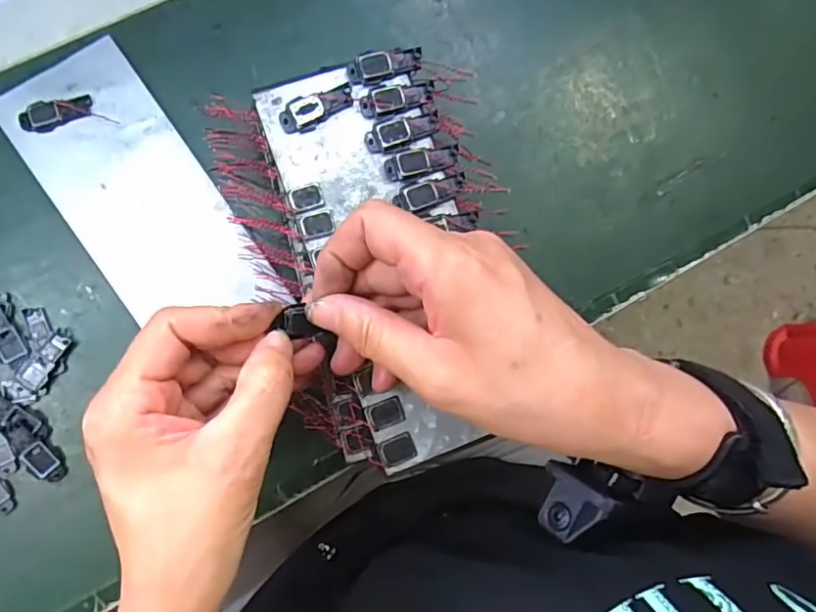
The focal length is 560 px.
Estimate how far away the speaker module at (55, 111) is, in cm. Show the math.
Opposite edges: (18, 120), (91, 109)
Physical size ≈ 4.2 cm
Size in pixels = √((91 - 18)² + (120 - 109)²) = 74 px
Distance = focal length × physical size / size in pixels = 560 × 4.2 / 74 = 31.8 cm
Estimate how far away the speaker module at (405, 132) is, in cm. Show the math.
Opposite edges: (364, 143), (437, 119)
Physical size ≈ 4.0 cm
Size in pixels = √((437 - 364)² + (143 - 119)²) = 77 px
Distance = focal length × physical size / size in pixels = 560 × 4.0 / 77 = 29.1 cm
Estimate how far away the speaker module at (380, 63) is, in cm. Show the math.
Opposite edges: (348, 72), (421, 57)
Physical size ≈ 3.9 cm
Size in pixels = √((421 - 348)² + (72 - 57)²) = 75 px
Distance = focal length × physical size / size in pixels = 560 × 3.9 / 75 = 29.1 cm
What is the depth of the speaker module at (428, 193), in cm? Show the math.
Opposite edges: (392, 202), (465, 181)
Physical size ≈ 3.9 cm
Size in pixels = √((465 - 392)² + (202 - 181)²) = 76 px
Distance = focal length × physical size / size in pixels = 560 × 3.9 / 76 = 28.7 cm
